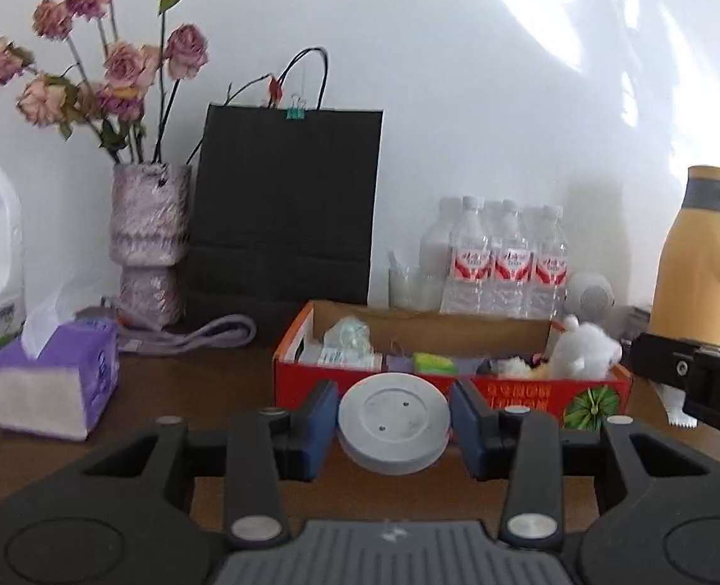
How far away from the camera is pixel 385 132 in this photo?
697 mm

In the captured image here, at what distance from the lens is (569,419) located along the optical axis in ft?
1.282

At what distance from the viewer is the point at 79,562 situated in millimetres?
48

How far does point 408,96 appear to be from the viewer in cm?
68.4

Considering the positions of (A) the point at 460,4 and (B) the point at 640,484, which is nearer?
(B) the point at 640,484

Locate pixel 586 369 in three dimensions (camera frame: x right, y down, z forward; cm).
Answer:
(19.6, 6.9, 37.4)

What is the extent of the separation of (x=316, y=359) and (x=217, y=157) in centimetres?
32.4

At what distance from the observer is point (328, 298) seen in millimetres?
630

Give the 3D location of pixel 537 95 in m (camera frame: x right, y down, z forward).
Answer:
(0.282, -0.316, 0.673)

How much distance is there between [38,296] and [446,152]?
0.801m

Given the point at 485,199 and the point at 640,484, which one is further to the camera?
the point at 485,199

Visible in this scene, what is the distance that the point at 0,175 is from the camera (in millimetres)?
394

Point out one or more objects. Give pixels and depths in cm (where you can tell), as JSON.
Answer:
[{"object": "round white disc", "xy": [394, 429], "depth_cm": 13.8}, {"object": "purple tissue box", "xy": [54, 381], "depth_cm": 32.1}, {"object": "yellow thermos jug", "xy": [703, 255], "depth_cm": 50.3}, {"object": "red cardboard box", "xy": [531, 395]}, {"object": "flower vase", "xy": [148, 243], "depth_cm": 62.7}, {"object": "black paper bag", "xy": [285, 211], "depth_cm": 61.7}]

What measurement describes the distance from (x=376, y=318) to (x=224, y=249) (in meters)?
0.227

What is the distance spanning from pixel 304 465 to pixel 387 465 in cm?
4.4

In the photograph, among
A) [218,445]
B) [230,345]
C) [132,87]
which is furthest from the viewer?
[230,345]

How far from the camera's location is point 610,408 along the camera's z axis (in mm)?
388

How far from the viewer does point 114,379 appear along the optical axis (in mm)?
430
